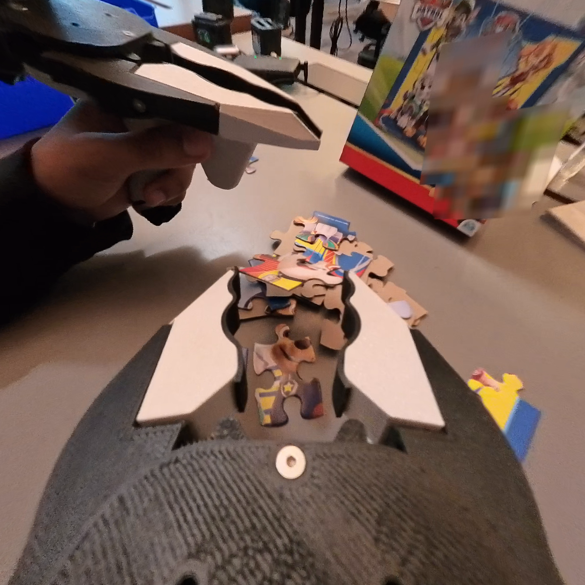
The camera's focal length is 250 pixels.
Taking depth into account, the spot at pixel x=93, y=115 and the spot at pixel x=364, y=119 are 25.7cm apart.
Of the pair the spot at pixel x=366, y=373 and the spot at pixel x=93, y=115, the one farther out is the spot at pixel x=93, y=115.
The straight-line distance between the spot at pixel x=328, y=59 and the spot at pixel x=19, y=150 is 65.8cm.
The 3D distance between the spot at pixel x=326, y=339 and the spot at pixel x=407, y=27 comes to 29.4cm.
Of the spot at pixel x=407, y=27 and the spot at pixel x=364, y=119, the one farther from the camera is the spot at pixel x=364, y=119.
From the lens, the spot at pixel x=19, y=150 is about 16.0cm away.
Checking the spot at pixel x=326, y=339 against the spot at pixel x=328, y=59, the one with less depth is the spot at pixel x=326, y=339.
